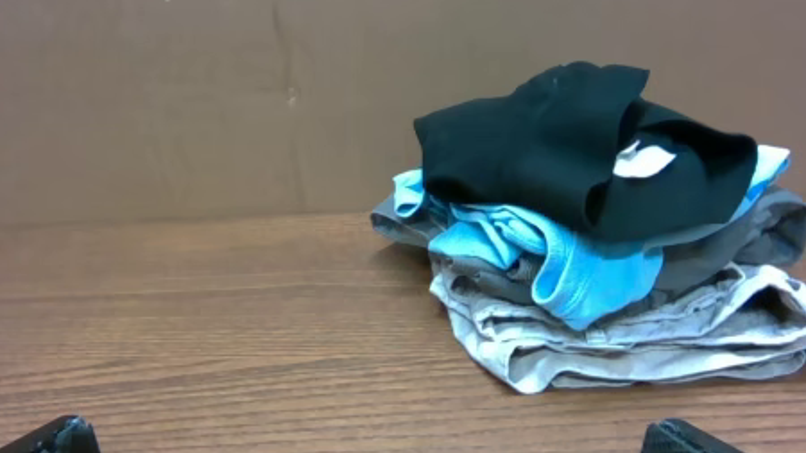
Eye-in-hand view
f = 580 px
Prompt: Work out how far the dark cloth at [522, 149] is from the camera's viewpoint. I need it in cm.
Response: The camera sees the dark cloth at [522, 149] at a depth of 37.8 cm.

Prompt: Longest side of the dark cloth at [522, 149] — how long (cm)?
Response: The longest side of the dark cloth at [522, 149] is approximately 21.4 cm.

